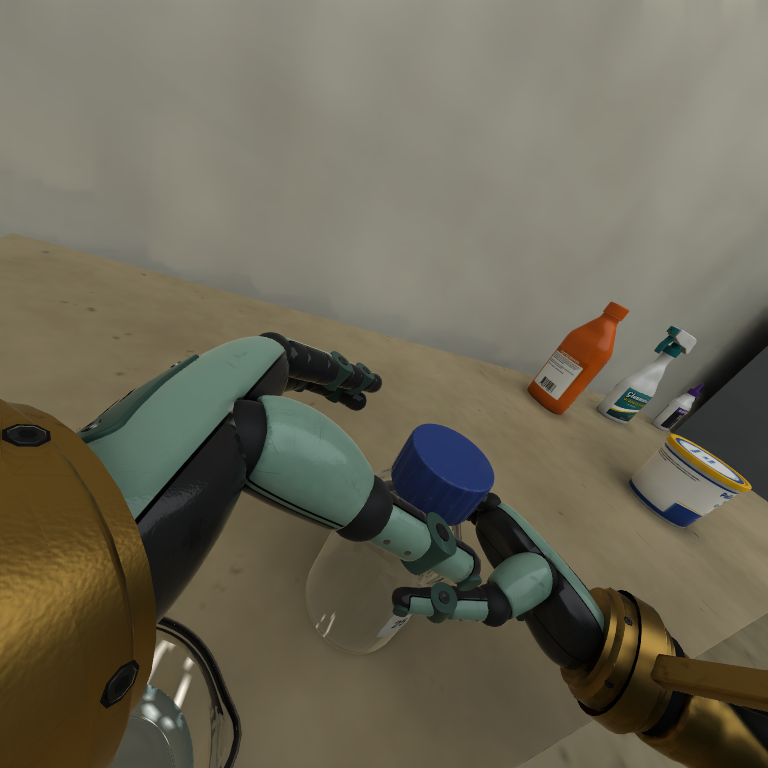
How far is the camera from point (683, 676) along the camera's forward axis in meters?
0.146

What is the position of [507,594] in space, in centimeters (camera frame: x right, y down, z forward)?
(6.3, 10.8, 17.1)

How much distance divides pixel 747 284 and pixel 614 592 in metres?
1.506

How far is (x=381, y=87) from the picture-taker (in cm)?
50.5

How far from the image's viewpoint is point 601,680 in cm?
16.3

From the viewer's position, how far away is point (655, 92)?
0.644 m

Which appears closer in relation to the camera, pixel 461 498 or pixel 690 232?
pixel 461 498

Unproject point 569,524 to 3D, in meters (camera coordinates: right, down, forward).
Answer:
(0.232, 0.175, 0.416)

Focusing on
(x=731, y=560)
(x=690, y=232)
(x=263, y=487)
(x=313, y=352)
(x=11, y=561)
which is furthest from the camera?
(x=690, y=232)

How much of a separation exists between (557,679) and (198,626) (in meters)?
0.253

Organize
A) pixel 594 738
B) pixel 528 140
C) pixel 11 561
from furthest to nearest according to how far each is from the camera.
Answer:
1. pixel 594 738
2. pixel 528 140
3. pixel 11 561

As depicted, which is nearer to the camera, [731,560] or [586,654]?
[586,654]

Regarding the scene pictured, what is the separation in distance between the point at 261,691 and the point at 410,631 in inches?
3.94

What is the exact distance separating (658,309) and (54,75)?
141.8 cm

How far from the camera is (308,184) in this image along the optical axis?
0.548m

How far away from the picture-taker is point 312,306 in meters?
0.673

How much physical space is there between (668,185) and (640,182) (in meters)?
0.094

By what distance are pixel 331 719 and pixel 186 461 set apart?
202 millimetres

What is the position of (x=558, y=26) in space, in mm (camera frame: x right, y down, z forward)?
(279, -571, 532)

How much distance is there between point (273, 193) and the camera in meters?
0.540

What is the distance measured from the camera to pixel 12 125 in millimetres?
411

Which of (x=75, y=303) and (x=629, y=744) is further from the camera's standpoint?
(x=629, y=744)

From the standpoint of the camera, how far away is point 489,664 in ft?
0.767
